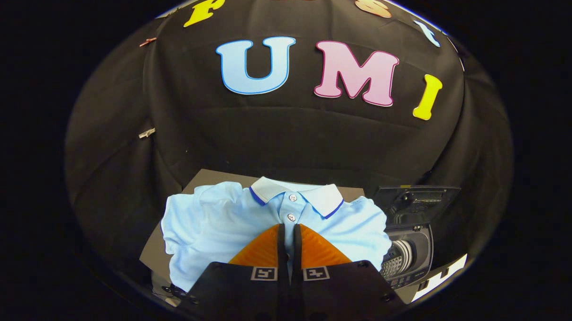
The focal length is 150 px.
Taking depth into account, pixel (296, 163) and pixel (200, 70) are 76.9 cm apart.
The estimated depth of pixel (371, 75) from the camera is 48.9 cm.
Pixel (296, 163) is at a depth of 83.8 cm.
